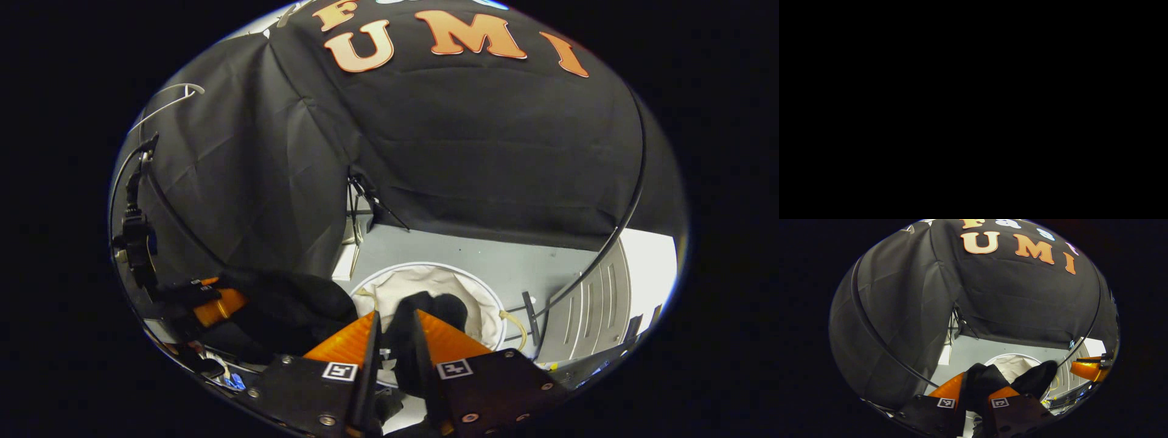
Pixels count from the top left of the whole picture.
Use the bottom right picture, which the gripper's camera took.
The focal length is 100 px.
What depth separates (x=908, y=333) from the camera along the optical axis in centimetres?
53.7

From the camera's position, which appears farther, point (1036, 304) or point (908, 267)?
point (1036, 304)

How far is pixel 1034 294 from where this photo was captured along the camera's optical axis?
2.068 feet

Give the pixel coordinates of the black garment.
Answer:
[991,380]

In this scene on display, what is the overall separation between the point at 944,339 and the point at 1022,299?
83.3cm

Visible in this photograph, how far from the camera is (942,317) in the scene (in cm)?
83.6

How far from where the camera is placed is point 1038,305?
0.68 metres

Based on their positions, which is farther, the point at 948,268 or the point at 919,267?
the point at 948,268

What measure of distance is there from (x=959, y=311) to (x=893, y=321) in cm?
60.7

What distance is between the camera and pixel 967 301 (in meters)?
0.87

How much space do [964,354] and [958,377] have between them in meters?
0.92

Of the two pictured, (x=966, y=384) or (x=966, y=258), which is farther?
(x=966, y=258)

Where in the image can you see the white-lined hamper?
(1012, 362)

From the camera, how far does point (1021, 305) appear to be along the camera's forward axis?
74.3 centimetres

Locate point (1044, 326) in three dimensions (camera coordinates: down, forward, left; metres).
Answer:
(-0.024, 0.775, -0.711)

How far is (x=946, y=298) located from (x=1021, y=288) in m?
0.67

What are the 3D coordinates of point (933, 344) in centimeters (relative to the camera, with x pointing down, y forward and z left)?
(15.7, 78.6, 34.3)

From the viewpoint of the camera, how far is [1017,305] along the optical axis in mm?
756

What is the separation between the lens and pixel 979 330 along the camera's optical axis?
108.4cm
